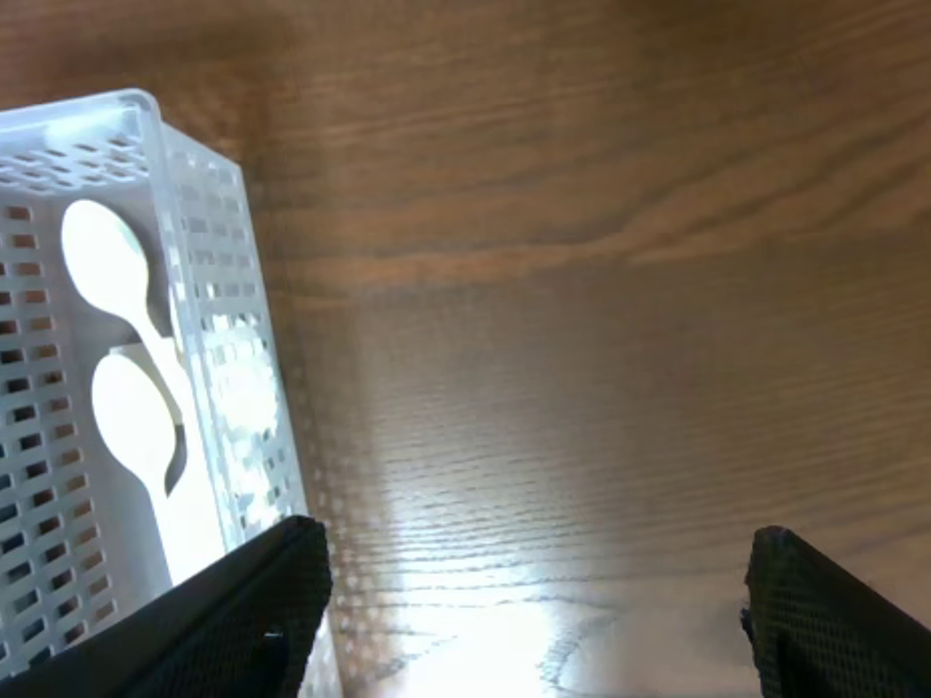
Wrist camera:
Q1. Looking down the gripper's axis, how far ahead of the tips is the white basket near (33, 514), in mm?
A1. Around 161 millimetres

Q2. Determine the left-right offset of the white basket near (33, 514) from the fingertips. [mm]
A2. Left 230 millimetres

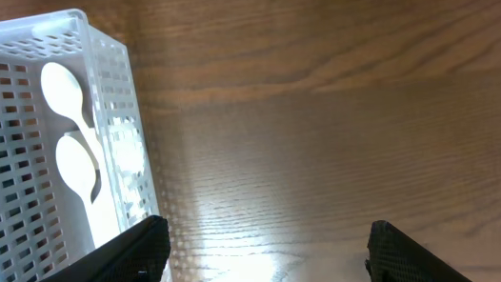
Q3. Looking down the gripper's axis, how far ahead of the tips is the white basket near (27, 210), in mm?
A3. Around 162 millimetres

Q4. Determine the left-right offset of the white basket near (27, 210) from the fingertips. [mm]
A4. Left 232 millimetres

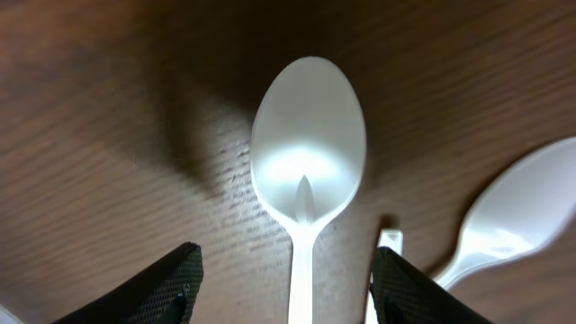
Q5. Looking down the gripper's axis, how far ahead of the tips is the white spoon near (309, 130), in mm?
A5. Around 18 millimetres

Q6. Determine the left-right offset of the white spoon near (309, 130) from the fingertips. [mm]
A6. Right 8 millimetres

